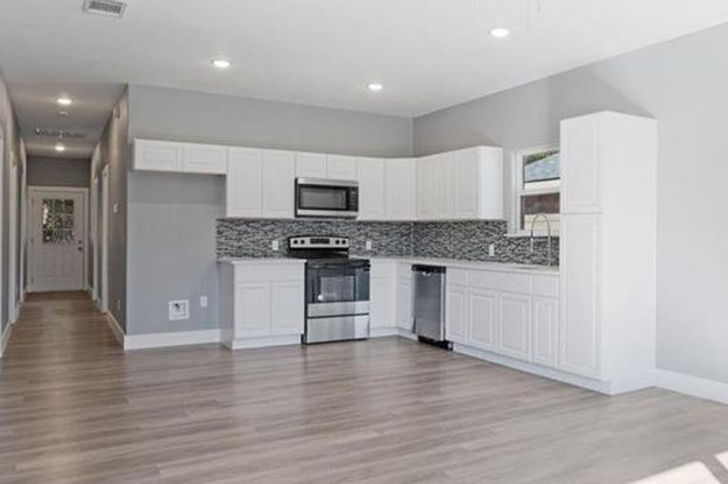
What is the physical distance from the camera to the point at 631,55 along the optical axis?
5084 mm

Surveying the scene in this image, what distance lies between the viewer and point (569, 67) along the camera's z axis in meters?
5.63

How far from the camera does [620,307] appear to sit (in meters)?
4.75

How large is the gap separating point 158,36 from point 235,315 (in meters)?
2.74

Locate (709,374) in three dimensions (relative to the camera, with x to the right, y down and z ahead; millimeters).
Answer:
(2524, 965, 4500)

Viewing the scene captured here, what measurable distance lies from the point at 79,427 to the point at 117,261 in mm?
3932

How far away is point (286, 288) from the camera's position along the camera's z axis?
6.70 metres

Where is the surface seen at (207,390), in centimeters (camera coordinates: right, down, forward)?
(-115, 110, 485)

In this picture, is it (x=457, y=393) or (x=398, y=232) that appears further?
(x=398, y=232)

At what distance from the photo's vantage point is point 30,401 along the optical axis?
461 cm

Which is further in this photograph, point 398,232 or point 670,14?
point 398,232

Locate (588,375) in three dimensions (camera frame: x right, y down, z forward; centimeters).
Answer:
(170, 101, 474)

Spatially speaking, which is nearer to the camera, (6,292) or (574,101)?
(574,101)

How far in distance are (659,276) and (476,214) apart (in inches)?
80.8

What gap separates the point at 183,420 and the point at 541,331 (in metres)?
2.86

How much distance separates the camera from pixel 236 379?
5.21 meters

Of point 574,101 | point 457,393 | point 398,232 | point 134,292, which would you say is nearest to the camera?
point 457,393

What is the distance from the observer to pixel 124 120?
691cm

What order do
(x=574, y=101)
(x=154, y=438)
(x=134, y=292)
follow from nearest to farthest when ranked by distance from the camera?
(x=154, y=438), (x=574, y=101), (x=134, y=292)

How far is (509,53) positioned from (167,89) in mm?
3564

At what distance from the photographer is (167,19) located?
15.3 feet

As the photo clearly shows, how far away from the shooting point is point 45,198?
1298 centimetres

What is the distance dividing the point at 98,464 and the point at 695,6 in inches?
176
